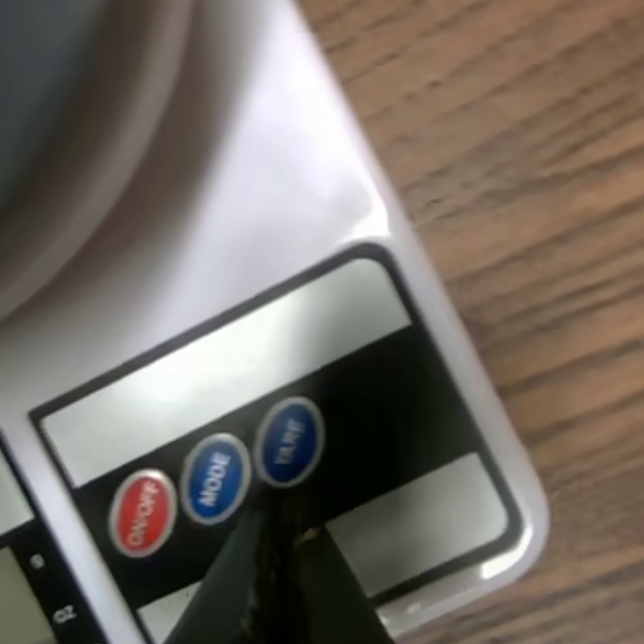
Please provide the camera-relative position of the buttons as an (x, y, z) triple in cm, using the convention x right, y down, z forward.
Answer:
(-1.2, 2.9, 11.4)
